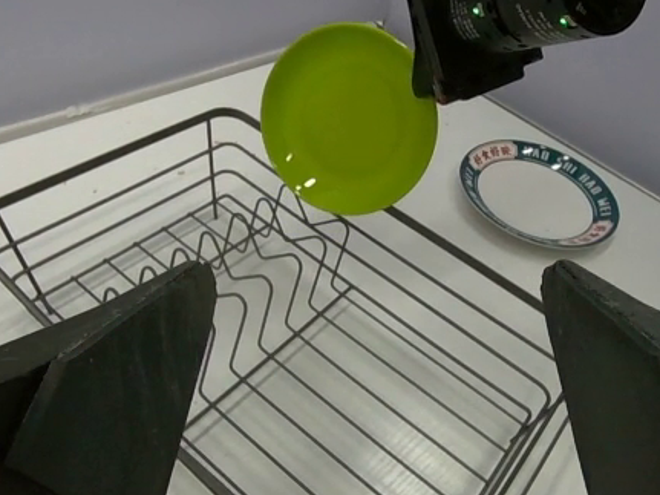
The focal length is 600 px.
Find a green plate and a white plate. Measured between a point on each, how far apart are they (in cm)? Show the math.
Green plate: pixel (351, 138), depth ≈ 47.4 cm
White plate: pixel (530, 189), depth ≈ 74.7 cm
Difference across the image ≈ 20.3 cm
Depth difference = 74.7 − 47.4 = 27.3 cm
Distance = √(difference across the image² + depth difference²) = √(20.3² + 27.3²) = 34.0 cm
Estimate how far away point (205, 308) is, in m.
0.145
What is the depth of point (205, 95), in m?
0.766
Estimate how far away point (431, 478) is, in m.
0.438
